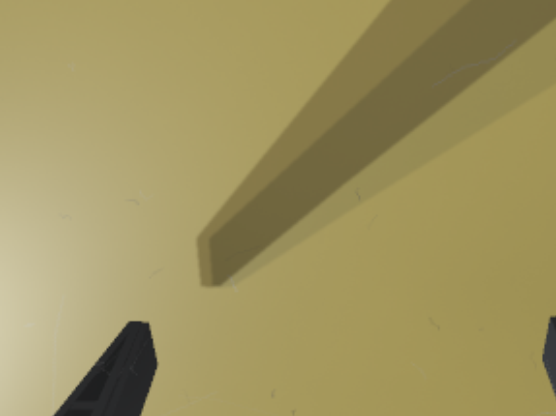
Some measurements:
Q1. How far does the spot at pixel (55, 209) lie from the point of view of this shot in inches?
A1. 5.2 inches

Q2. depth of the spot at pixel (41, 24)
Give it in inches.
A2. 4.4 inches

Q3. How far does the camera sit from the spot at pixel (436, 289) in inches?
A3. 5.2 inches

Q4. Taking depth into account, what's the distance between the spot at pixel (458, 109) and the spot at pixel (239, 206) in inches?
A4. 1.8 inches

Q5. what is distance of the spot at pixel (458, 109) to the camera
Give it in inches.
A5. 4.3 inches

Q6. What's the camera depth reading for the spot at pixel (239, 206) in inches?
A6. 5.0 inches

Q7. How far away from the viewer does the spot at pixel (481, 196) sit in inches?
A7. 4.7 inches

Q8. Could you work out the distance between the spot at pixel (41, 24) and the spot at pixel (55, 209) in inches?
A8. 1.5 inches

